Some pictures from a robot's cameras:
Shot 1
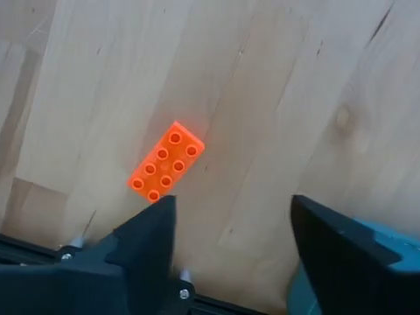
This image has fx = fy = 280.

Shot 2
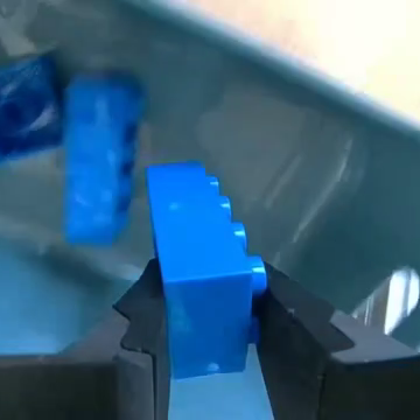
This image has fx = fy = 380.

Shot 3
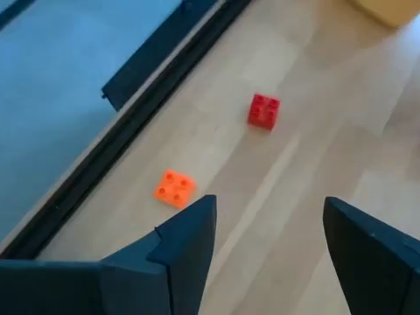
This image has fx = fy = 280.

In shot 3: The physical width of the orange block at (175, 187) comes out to 0.04 m.
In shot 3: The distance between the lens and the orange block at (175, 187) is 0.29 m.
